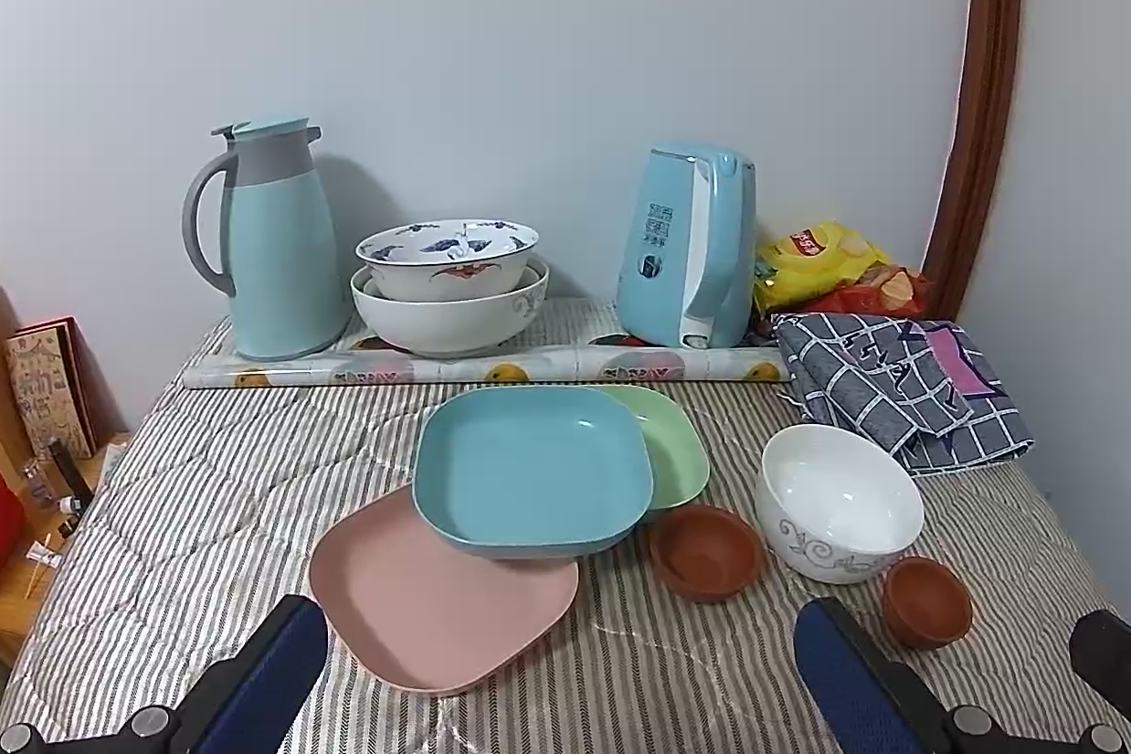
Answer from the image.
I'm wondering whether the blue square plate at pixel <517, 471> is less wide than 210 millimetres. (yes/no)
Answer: Yes.
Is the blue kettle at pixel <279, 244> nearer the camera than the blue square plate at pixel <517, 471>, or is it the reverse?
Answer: blue square plate
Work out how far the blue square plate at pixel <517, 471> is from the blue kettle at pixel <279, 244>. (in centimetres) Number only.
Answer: 33
